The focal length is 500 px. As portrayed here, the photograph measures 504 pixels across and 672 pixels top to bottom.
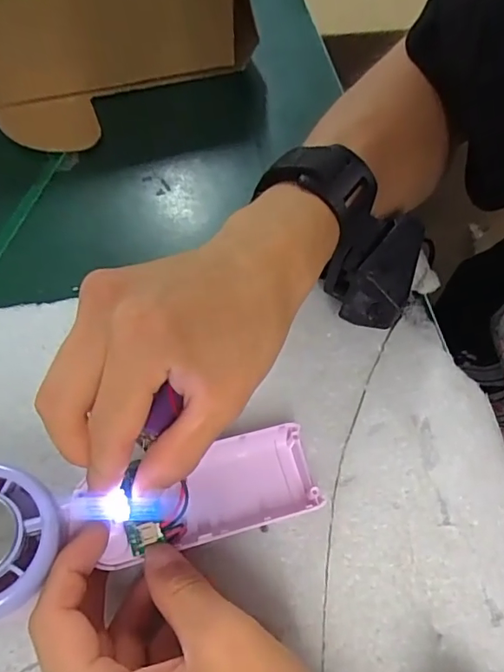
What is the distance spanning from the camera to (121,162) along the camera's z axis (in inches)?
14.09

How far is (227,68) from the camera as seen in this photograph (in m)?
0.402

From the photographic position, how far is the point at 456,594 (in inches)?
8.19

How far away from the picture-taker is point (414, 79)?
0.985 feet

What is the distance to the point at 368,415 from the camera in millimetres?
254

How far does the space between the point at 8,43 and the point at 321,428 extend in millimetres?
309

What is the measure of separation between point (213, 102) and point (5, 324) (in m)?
0.226

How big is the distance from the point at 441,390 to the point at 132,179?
242mm

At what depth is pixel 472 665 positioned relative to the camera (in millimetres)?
194

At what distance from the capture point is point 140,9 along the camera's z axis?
13.87 inches

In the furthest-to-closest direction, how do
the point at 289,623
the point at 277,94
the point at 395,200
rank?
1. the point at 277,94
2. the point at 395,200
3. the point at 289,623

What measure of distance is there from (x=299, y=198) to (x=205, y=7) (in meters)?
0.205

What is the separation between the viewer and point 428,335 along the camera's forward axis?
0.921 feet

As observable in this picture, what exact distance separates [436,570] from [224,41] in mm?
370

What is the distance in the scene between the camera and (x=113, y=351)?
0.168m

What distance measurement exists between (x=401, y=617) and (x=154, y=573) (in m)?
0.111

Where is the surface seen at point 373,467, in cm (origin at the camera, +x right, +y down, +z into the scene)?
(6.1, 6.7, 24.0)

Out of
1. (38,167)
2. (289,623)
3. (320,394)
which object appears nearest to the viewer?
(289,623)

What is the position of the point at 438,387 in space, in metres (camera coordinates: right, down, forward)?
(0.100, 0.029, 0.262)

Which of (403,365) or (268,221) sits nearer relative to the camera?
(268,221)

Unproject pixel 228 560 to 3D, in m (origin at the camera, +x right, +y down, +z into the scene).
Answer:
(-0.011, 0.104, 0.219)

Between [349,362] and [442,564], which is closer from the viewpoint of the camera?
[442,564]

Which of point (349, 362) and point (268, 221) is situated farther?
point (349, 362)
